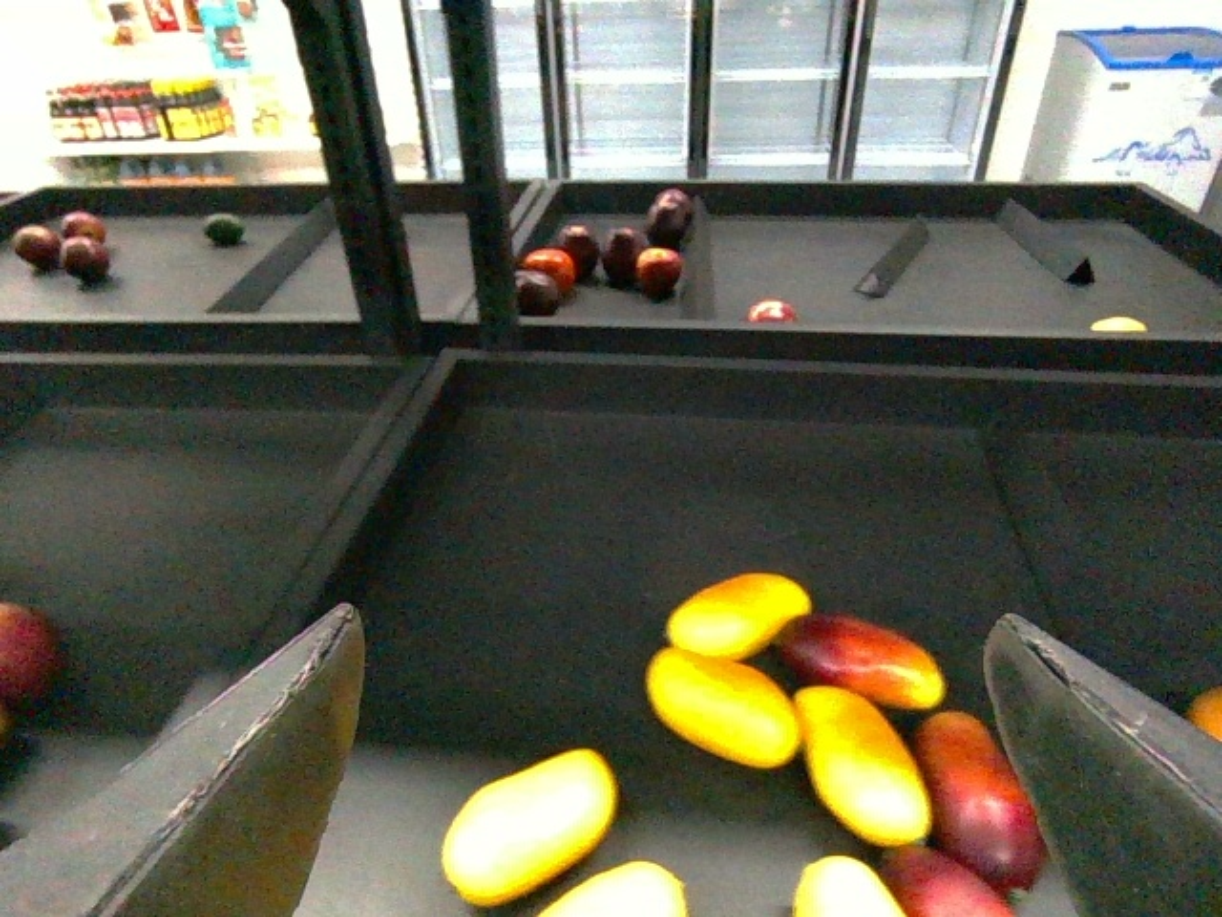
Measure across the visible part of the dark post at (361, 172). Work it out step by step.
Physical span ≈ 6.7 cm
Endpoints: (331, 180), (392, 166)
Span in the image = √((392 − 331)² + (180 − 166)²) = 63 px
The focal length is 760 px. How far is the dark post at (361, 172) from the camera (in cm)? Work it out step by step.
Depth = focal length × physical span ÷ span in the image = 760 × 6.7 ÷ 63 = 80.8 cm
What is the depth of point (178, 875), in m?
0.064
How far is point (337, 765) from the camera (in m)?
0.091
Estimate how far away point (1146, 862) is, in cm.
7.4
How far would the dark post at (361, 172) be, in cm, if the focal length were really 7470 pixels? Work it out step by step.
Depth = focal length × physical span ÷ span in the image = 7470 × 6.7 ÷ 63 = 794.4 cm
